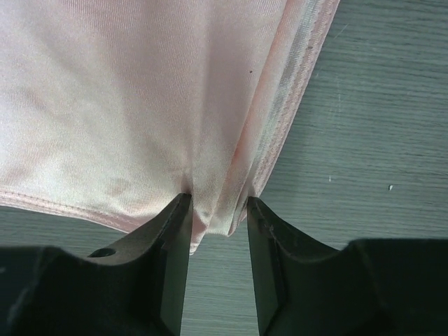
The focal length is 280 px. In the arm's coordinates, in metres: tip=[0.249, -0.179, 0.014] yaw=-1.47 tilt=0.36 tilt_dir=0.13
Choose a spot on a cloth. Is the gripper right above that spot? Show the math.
Cloth: pixel (137, 103)
Where the gripper would land: (218, 200)
Gap right in the image ~ -0.037 m
Gap up in the image ~ 0.054 m
Image right, in the arm's axes = (cos(yaw), sin(yaw)) = (cos(-1.47), sin(-1.47)) = (0.101, -0.995)
Image up, in the arm's axes = (-sin(yaw), cos(yaw)) = (0.995, 0.101)
Move = gap right * image right + gap up * image up = -0.037 * (0.101, -0.995) + 0.054 * (0.995, 0.101) = (0.050, 0.042) m
Target = tip + move = (0.249, -0.179) + (0.050, 0.042) = (0.299, -0.137) m
Length of the move = sqrt(0.050**2 + 0.042**2) = 0.065 m
Lined up (within 0.02 m)? 0.065 >= 0.02, so no
